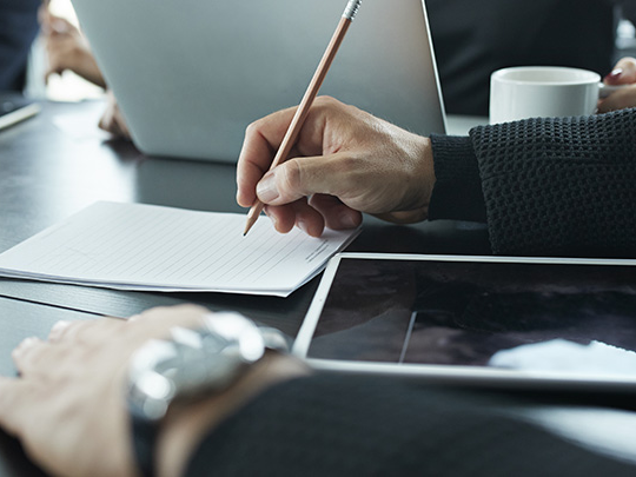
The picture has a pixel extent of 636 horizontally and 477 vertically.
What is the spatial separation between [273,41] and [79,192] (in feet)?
1.00

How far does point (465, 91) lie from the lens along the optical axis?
1.41 meters

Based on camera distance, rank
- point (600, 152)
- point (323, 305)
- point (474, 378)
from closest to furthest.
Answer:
1. point (474, 378)
2. point (323, 305)
3. point (600, 152)

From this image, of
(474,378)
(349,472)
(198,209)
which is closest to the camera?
(349,472)

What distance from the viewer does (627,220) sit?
65cm

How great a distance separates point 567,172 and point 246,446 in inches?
17.7

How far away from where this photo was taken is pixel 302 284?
2.04 feet

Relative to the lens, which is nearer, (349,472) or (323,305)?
(349,472)

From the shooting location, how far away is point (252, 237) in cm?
74

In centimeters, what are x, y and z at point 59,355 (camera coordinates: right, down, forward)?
(-16, 7, 47)

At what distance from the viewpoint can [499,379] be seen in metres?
0.43

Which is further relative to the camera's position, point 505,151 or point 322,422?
point 505,151

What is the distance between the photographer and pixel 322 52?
0.81 m

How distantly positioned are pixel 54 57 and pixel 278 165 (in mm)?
894

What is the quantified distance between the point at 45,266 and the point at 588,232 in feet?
1.62

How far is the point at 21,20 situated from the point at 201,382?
229 centimetres

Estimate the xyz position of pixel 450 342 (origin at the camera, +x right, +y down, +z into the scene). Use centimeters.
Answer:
(9, 7, 48)

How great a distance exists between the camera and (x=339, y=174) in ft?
2.25

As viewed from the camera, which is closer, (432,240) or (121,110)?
(432,240)

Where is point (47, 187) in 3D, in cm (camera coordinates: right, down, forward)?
(-34, -6, 93)

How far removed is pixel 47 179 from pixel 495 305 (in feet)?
2.16

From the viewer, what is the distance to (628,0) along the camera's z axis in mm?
1358

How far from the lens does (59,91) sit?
3.53 m
